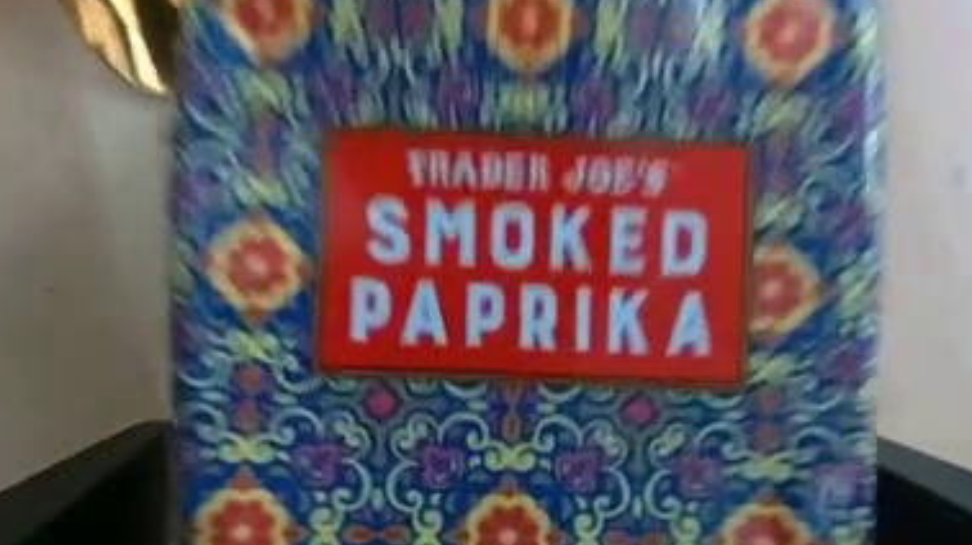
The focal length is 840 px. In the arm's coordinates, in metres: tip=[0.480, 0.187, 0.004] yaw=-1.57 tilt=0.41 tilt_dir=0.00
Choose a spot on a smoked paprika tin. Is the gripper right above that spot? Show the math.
Smoked paprika tin: at (525, 304)
Where the gripper would land: (502, 464)
Gap right in the picture: about -0.002 m
Gap up in the picture: about 0.018 m
Picture right, in the arm's axes = (cos(yaw), sin(yaw)) = (cos(-1.57), sin(-1.57)) = (0.001, -1.000)
Picture up, in the arm's axes = (-sin(yaw), cos(yaw)) = (1.000, 0.001)
Move = gap right * picture right + gap up * picture up = -0.002 * (0.001, -1.000) + 0.018 * (1.000, 0.001) = (0.018, 0.002) m
Goal = tip + move = (0.480, 0.187) + (0.018, 0.002) = (0.498, 0.189) m
Length of the move = sqrt(0.018^2 + 0.002^2) = 0.018 m
Lined up (within 0.02 m)? 0.018 < 0.02, so yes
